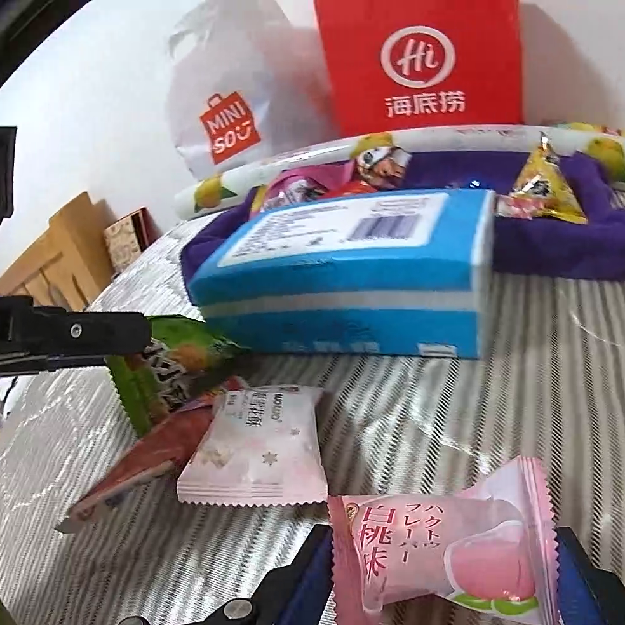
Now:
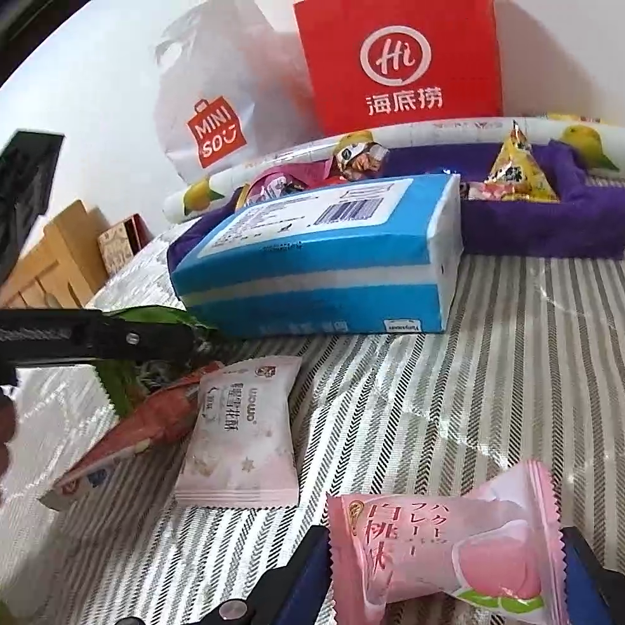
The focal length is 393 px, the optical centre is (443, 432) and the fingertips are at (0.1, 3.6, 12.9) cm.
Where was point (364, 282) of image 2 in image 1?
[400, 305]
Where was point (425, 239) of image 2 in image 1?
[468, 265]
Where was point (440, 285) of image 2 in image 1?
[479, 312]
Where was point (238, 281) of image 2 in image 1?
[262, 294]
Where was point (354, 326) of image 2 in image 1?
[386, 347]
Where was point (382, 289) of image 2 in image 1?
[419, 313]
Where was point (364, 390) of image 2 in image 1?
[400, 419]
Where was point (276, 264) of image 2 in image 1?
[306, 280]
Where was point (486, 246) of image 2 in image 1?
[516, 266]
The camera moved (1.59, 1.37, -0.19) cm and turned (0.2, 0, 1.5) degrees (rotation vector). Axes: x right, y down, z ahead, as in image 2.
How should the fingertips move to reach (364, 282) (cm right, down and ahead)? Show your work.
Same point in image 1: (400, 305)
Lens distortion: too large to triangulate
Depth by eye ~ 16.6 cm
Right of the camera ~ -3.6 cm
Down from the camera ~ -6.7 cm
From the fingertips = (right, down, depth) - fingertips = (-3.6, -6.7, 16.6) - (0.1, 3.6, 12.9) = (-3.7, -10.3, 3.7) cm
Between the fingers? no
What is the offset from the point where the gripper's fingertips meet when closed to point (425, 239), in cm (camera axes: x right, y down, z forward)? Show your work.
Same point in image 1: (468, 265)
Lens distortion: too large to triangulate
Depth by eye ~ 14.5 cm
Right of the camera ~ -0.7 cm
Down from the camera ~ -7.8 cm
From the fingertips = (right, down, depth) - fingertips = (-0.7, -7.8, 14.5) - (0.1, 3.6, 12.9) = (-0.8, -11.4, 1.6) cm
Between the fingers? no
